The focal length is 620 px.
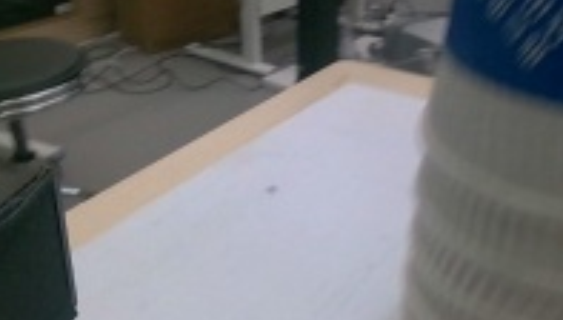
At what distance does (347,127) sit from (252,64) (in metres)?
1.900

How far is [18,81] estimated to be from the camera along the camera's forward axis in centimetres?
112.7

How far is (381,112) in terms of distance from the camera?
69.6cm

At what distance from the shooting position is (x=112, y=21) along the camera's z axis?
298.2 centimetres

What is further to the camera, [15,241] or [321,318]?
[321,318]

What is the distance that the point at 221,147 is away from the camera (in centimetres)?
64.1

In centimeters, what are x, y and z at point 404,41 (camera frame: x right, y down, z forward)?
(44.2, -42.4, 222.4)

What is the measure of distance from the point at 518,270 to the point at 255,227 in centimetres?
38.2

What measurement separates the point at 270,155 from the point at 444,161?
474mm

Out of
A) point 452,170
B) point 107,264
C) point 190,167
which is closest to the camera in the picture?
point 452,170

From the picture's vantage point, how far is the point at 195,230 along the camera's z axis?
507mm

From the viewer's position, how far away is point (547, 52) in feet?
0.380

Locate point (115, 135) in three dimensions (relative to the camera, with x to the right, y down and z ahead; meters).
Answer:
(-0.546, -0.079, 2.079)

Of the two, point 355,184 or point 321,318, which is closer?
point 321,318

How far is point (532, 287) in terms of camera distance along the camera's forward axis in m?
0.136

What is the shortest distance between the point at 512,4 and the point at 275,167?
47.9 cm

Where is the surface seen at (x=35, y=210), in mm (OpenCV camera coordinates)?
(-33, 7, 86)

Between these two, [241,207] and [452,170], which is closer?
[452,170]

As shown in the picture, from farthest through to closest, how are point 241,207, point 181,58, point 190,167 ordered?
point 181,58 > point 190,167 > point 241,207

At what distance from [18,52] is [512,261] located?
127.4cm

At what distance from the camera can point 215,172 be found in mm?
588

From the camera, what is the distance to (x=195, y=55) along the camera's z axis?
270.6 centimetres

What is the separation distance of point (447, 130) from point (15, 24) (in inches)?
114.37
